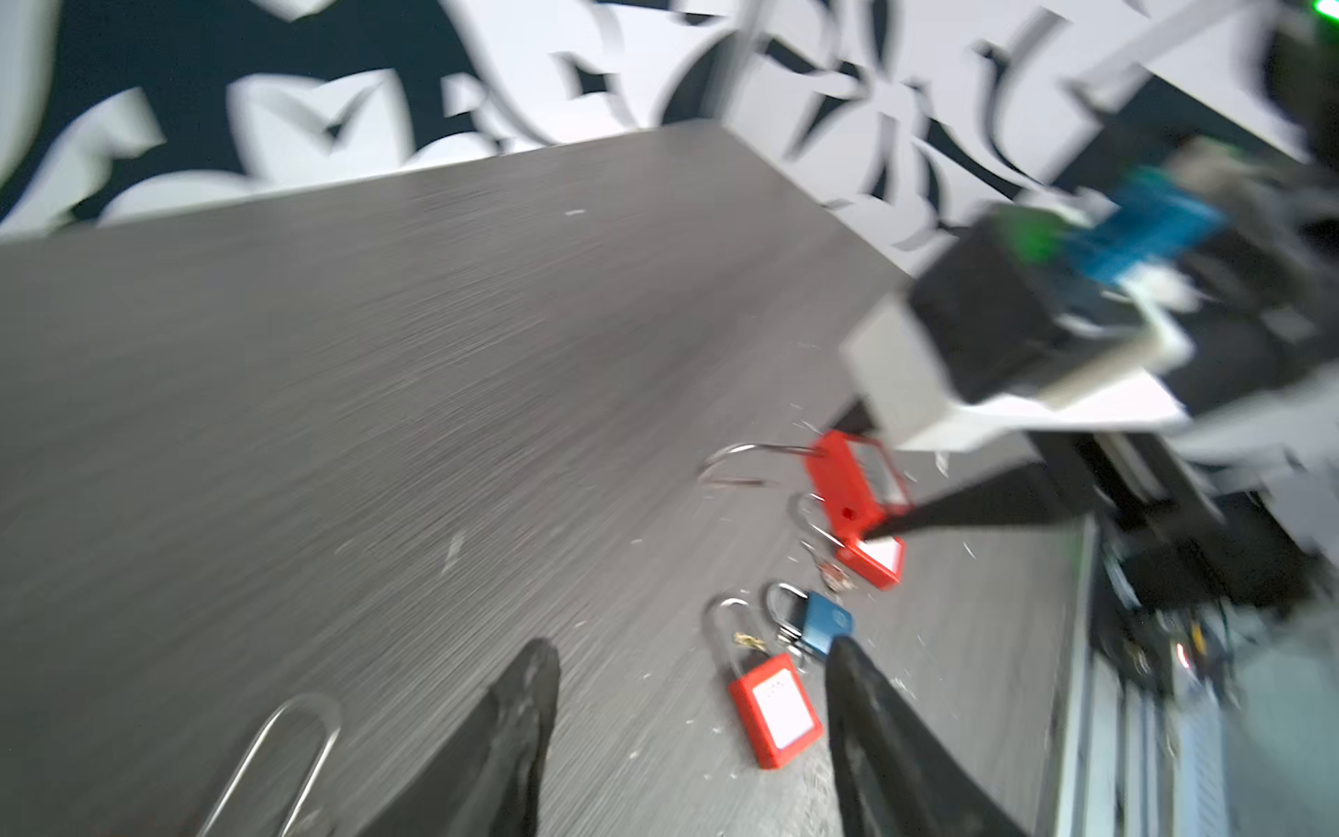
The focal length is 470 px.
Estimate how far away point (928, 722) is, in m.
0.32
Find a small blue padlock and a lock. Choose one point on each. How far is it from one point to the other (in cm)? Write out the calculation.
Small blue padlock: at (825, 620), depth ~ 32.2 cm
Lock: at (778, 716), depth ~ 27.2 cm
Gap across the image ~ 5.2 cm
Depth gap = 32.2 - 27.2 = 5.0 cm
Straight-line distance = sqrt(gap across the image**2 + depth gap**2) = sqrt(5.2**2 + 5.0**2) = 7.2 cm
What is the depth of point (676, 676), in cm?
28.5
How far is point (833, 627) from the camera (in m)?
0.32
